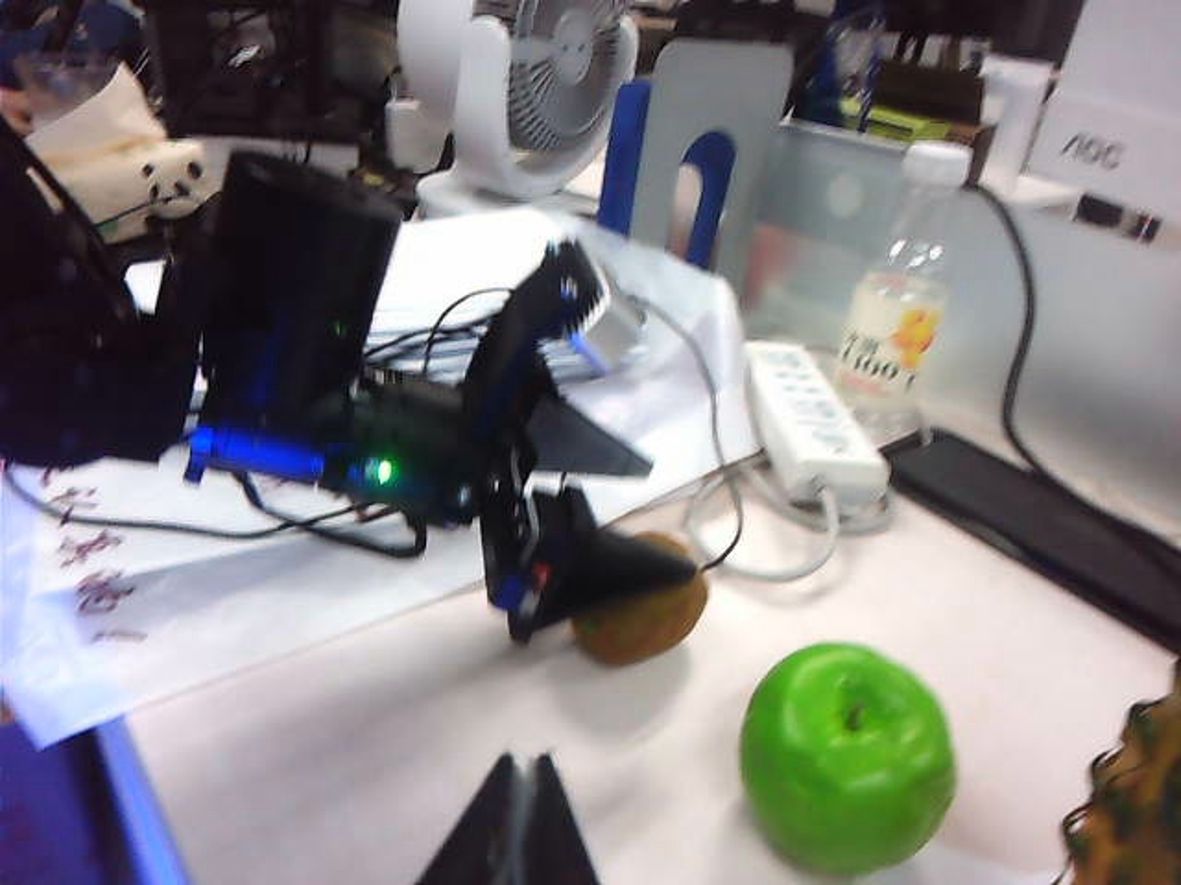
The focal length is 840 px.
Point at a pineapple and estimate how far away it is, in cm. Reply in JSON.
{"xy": [1126, 834], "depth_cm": 20.6}
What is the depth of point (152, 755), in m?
0.338
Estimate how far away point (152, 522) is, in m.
0.430
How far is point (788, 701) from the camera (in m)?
0.311
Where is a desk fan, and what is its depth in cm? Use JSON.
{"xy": [519, 74], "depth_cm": 77.5}
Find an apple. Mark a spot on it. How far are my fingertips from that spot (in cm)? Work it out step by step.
Where the fingertips would meet: at (523, 766), depth ~ 9.6 cm
Apple: at (846, 742), depth ~ 29.6 cm
Ahead = object depth - fingertip depth = 29.6 - 9.6 = 20.0 cm
Right of the fingertips ~ 9.5 cm
Down from the fingertips ~ 6.9 cm
Straight-line distance = sqrt(ahead**2 + right**2 + down**2) = sqrt(20.0**2 + 9.5**2 + 6.9**2) = 23.2 cm
